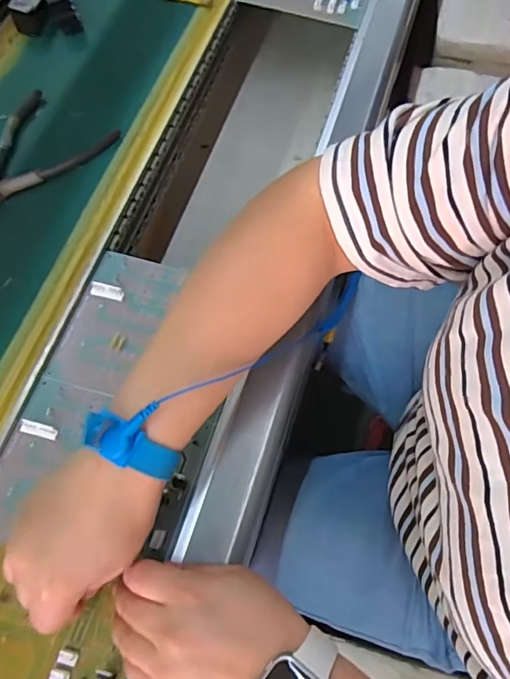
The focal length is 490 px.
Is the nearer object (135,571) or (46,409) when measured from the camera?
(135,571)

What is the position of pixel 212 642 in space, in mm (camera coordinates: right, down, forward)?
(-21, 168, 268)

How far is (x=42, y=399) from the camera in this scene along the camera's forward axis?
409mm

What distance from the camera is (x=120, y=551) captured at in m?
0.290

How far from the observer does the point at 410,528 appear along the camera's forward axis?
0.354 m

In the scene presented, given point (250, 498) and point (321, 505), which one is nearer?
point (250, 498)

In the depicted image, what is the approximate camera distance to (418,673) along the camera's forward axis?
0.479m

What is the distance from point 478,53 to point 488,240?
2.643 feet

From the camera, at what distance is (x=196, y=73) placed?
0.546 m

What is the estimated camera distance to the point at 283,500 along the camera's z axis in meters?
0.495

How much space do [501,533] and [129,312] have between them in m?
0.332

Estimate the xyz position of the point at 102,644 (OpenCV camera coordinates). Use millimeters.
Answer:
(-98, 206, 336)

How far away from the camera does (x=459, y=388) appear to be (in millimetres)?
254

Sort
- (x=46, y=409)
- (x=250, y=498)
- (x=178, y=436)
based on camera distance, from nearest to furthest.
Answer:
(x=178, y=436) < (x=250, y=498) < (x=46, y=409)

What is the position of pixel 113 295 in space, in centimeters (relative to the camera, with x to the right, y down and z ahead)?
(-11.3, -3.5, 43.8)

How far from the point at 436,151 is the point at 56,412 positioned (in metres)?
0.329

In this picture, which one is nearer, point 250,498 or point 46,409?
point 250,498

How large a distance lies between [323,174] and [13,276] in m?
0.284

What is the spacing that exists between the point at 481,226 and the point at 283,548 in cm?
36.0

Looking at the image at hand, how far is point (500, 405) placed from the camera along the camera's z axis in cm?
22.4

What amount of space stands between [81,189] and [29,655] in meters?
0.372

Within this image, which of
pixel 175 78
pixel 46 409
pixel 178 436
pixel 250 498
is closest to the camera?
pixel 178 436

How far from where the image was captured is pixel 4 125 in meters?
0.516
